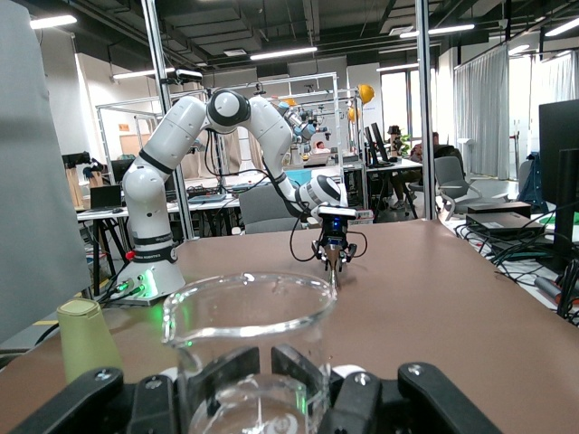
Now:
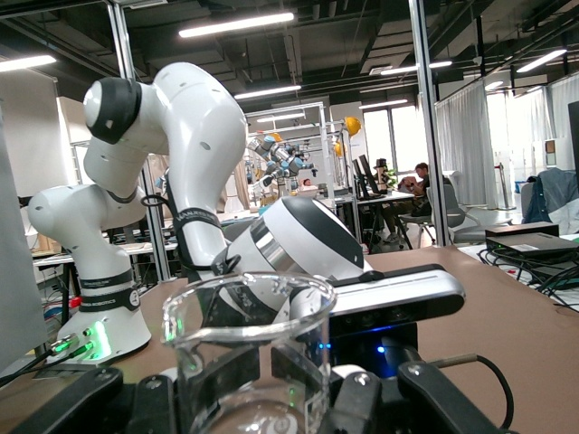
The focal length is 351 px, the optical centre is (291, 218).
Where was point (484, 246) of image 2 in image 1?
[464, 221]
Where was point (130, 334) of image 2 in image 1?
[171, 280]
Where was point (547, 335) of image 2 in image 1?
[480, 294]
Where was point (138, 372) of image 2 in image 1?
hidden
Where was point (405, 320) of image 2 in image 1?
moved
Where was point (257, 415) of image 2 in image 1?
moved
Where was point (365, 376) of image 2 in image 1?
on the gripper
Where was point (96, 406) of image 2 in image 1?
on the gripper
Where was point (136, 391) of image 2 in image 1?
on the gripper
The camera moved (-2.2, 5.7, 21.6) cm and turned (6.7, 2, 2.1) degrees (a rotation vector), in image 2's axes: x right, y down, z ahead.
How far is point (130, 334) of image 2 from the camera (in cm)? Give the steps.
In image 1: (171, 280)
Lens distortion: small
Corrected for the turn = (171, 280) rotated by (-6.7, -2, -2.1) degrees = (157, 329)
Parallax in x = 157 - 130 = 27 px
Pixels from centre = 157 - 291 = -134 px
Depth = (focal length × move right - pixels from centre × move ahead) / parallax = (351 × (-2.2) - (-134) × 21.6) / 27 = (-772.2 - (-2894.4)) / 27 = 2122.2 / 27 = 78.6 cm
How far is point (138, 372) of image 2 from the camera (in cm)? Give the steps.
In image 1: hidden, so can't triangulate
Estimated depth ≈ 71.3 cm
